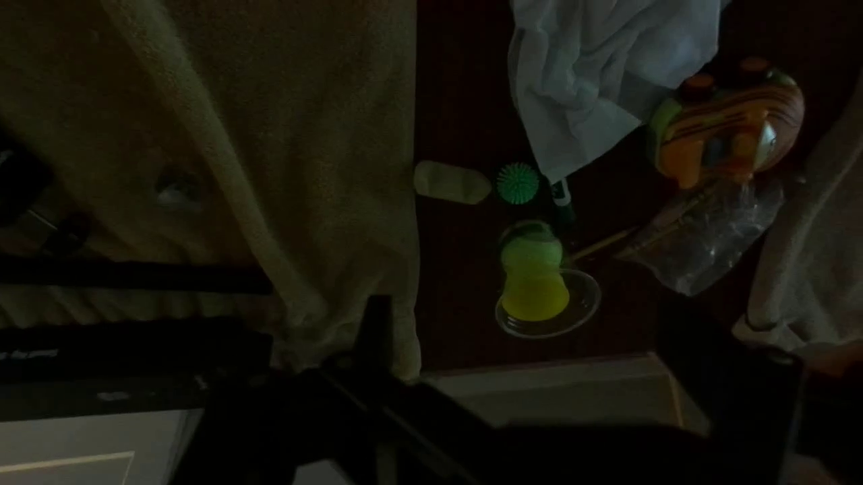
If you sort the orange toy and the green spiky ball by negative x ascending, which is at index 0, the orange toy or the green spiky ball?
the orange toy

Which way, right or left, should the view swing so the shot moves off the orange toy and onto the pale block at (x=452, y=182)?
left

